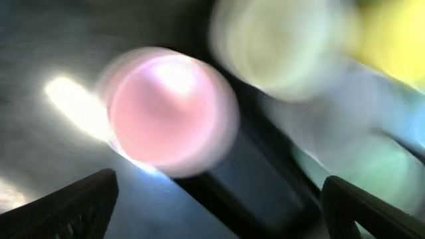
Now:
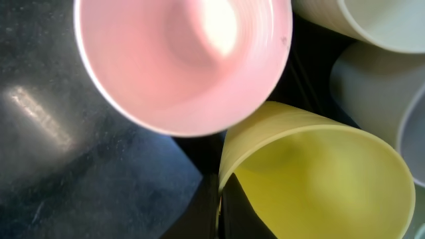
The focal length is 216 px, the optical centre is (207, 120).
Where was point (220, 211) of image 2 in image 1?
on the gripper
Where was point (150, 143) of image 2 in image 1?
[139, 185]
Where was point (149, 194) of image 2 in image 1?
[145, 230]
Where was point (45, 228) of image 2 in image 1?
out of view
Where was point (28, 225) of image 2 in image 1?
out of view
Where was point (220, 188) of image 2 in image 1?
on the gripper
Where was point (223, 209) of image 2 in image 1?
on the gripper
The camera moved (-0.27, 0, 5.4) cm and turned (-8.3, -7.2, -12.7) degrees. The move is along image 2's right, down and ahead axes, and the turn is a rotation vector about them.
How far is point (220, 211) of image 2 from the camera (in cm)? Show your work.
In image 1: it moves with the camera, so can't triangulate
Depth ≈ 7.4 cm
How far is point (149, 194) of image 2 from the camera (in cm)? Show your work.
In image 1: (145, 230)
Lens distortion: small
With the camera's turn undone = (145, 230) rotated by (8.3, 7.2, 12.7) degrees = (159, 179)
Shift in y = 179 - 194 = -15 px
Pixels from centre = 179 - 120 = 59 px
Depth = (focal length * move down - pixels from centre * move ahead) / shift = (216 * 0 - 59 * 5.4) / (-15) = (0 - 318.6) / (-15) = -318.6 / (-15) = 21.2 cm
